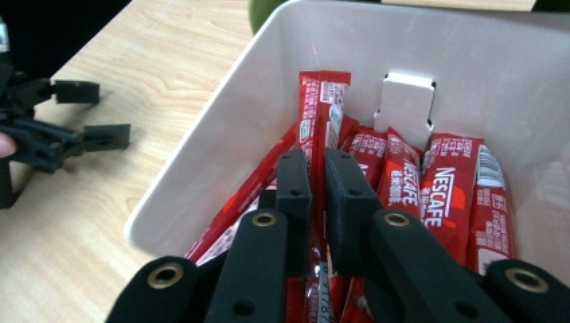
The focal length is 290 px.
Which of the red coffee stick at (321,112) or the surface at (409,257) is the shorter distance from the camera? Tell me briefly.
Closer: the surface at (409,257)

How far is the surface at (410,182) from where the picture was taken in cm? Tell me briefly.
That's 14.2cm.

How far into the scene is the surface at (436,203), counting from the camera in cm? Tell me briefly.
The camera is 13.1cm from the surface at (436,203).

